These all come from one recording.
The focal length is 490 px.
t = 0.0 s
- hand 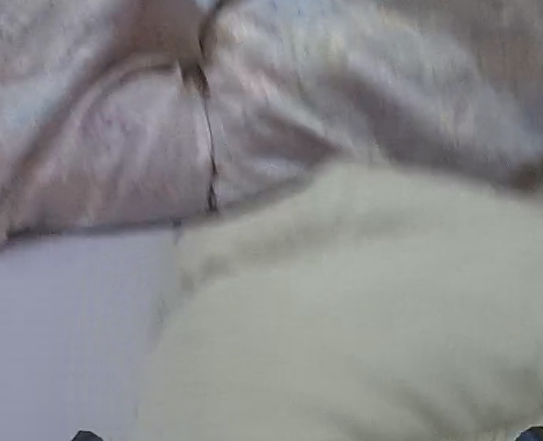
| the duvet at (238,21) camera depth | 32.0cm |
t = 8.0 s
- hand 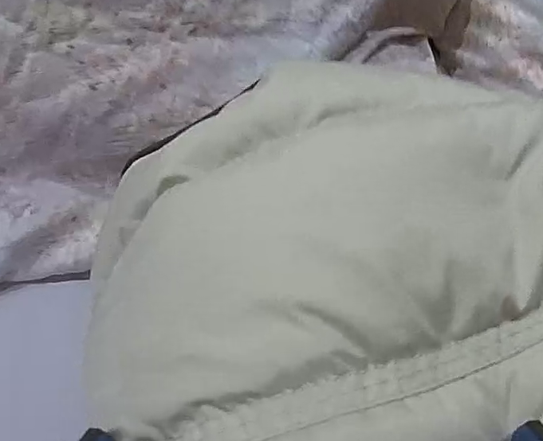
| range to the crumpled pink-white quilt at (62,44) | 22.9cm |
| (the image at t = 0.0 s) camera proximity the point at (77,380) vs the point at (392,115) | The point at (77,380) |
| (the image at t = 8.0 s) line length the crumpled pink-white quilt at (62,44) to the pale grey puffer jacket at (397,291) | 21.3cm |
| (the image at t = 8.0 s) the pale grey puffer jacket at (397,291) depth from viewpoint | 11.1cm |
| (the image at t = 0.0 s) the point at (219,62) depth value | 33.1cm |
